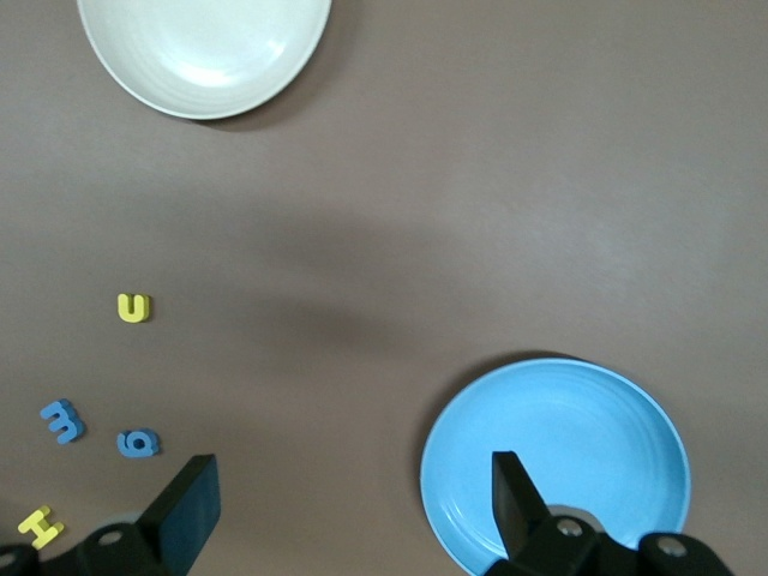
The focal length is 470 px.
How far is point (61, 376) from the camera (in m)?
0.415
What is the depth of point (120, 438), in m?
0.408
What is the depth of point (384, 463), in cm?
38.9
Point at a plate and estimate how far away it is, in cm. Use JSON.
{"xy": [601, 450], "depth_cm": 36.2}
